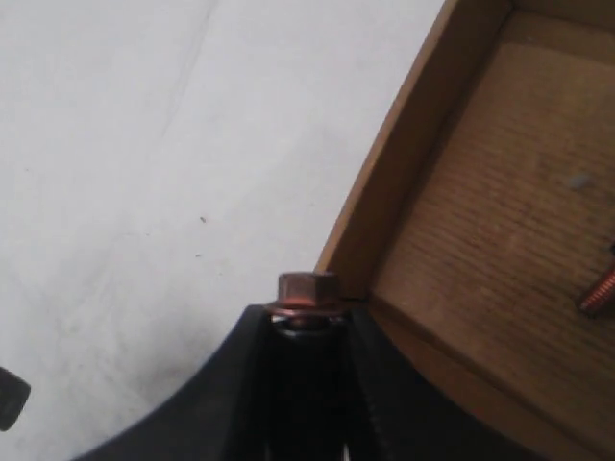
Input: What distance is the spot at pixel 126,413 from the camera at? Answer in inches.
Output: 11.5 inches
Input: Estimate how far from the lens the spot at pixel 314,60 is. Answer in inches.
Output: 10.2 inches
Input: So how far away from us is the spot at pixel 174,349 in this picture? Answer in inches.
Output: 11.1 inches
